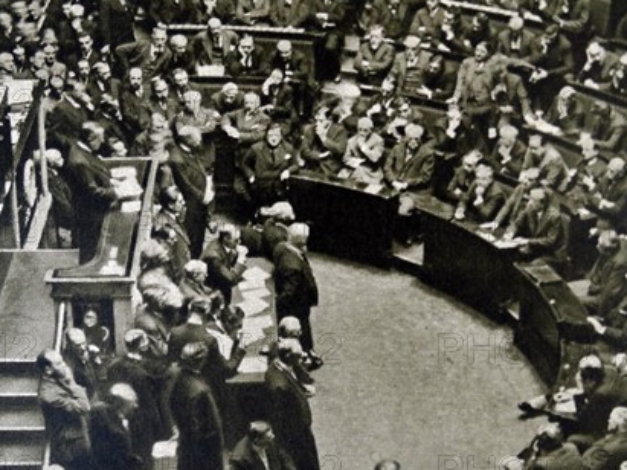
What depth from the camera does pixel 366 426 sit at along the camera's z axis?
14.5 m

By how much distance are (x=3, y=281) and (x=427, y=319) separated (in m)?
5.18

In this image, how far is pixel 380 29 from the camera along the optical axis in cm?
2004

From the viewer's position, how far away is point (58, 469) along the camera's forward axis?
1088 cm

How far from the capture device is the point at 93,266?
1270cm

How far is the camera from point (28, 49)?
19.5 m

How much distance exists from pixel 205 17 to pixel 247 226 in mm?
5543

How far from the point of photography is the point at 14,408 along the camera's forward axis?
1241 centimetres

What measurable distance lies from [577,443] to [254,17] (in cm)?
1006

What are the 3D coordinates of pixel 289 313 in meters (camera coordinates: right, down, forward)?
(-0.26, 0.84, 14.94)

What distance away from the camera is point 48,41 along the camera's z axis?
18.3m

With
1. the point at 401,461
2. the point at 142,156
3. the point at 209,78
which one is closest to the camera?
the point at 401,461

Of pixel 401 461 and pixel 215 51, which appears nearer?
pixel 401 461

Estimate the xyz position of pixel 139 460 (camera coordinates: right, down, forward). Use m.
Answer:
(-1.47, 1.90, 11.82)

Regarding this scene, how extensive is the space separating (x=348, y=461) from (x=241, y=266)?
2481 millimetres

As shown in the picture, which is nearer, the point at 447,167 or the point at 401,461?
the point at 401,461

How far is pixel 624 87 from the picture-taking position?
17826mm

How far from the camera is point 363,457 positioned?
14.0m

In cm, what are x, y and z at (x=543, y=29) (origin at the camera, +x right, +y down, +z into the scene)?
(320, -286, 1962)

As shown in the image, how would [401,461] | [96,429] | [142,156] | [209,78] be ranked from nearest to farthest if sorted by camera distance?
[96,429]
[401,461]
[142,156]
[209,78]

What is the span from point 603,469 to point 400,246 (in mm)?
5916

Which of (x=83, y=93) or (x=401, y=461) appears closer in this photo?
(x=401, y=461)

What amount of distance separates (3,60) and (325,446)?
657cm
